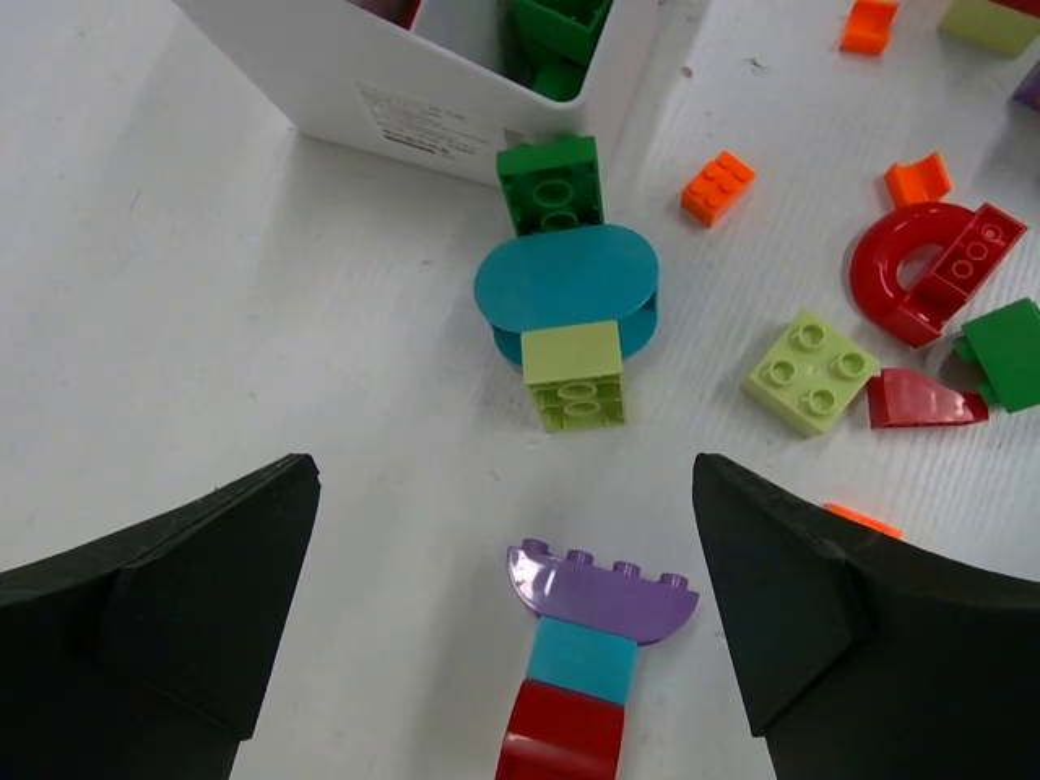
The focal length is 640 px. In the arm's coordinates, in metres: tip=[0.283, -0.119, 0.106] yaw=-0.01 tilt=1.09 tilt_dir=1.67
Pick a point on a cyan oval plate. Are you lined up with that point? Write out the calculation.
Cyan oval plate: at (582, 275)
Where the gripper would land if lowered vertically: (558, 488)
Error right in the picture ≈ 0.014 m
Error up in the picture ≈ 0.069 m
Picture right, in the arm's axes = (cos(yaw), sin(yaw)) = (cos(-0.01), sin(-0.01)) = (1.000, -0.010)
Picture up, in the arm's axes = (-sin(yaw), cos(yaw)) = (0.010, 1.000)
Move = error right * picture right + error up * picture up = 0.014 * (1.000, -0.010) + 0.069 * (0.010, 1.000) = (0.015, 0.069) m
Goal = tip + move = (0.283, -0.119) + (0.015, 0.069) = (0.298, -0.050) m
Distance to move = sqrt(0.015^2 + 0.069^2) = 0.071 m
Lined up (within 0.02 m)? 0.071 >= 0.02, so no
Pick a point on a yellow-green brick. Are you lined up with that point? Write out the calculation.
Yellow-green brick: at (806, 381)
Where the gripper would land if lowered vertically: (558, 488)
Error right in the picture ≈ 0.088 m
Error up in the picture ≈ 0.034 m
Picture right, in the arm's axes = (cos(yaw), sin(yaw)) = (cos(-0.01), sin(-0.01)) = (1.000, -0.010)
Picture up, in the arm's axes = (-sin(yaw), cos(yaw)) = (0.010, 1.000)
Move = error right * picture right + error up * picture up = 0.088 * (1.000, -0.010) + 0.034 * (0.010, 1.000) = (0.088, 0.033) m
Goal = tip + move = (0.283, -0.119) + (0.088, 0.033) = (0.371, -0.086) m
Distance to move = sqrt(0.088^2 + 0.033^2) = 0.094 m
Lined up (within 0.02 m)? 0.094 >= 0.02, so no
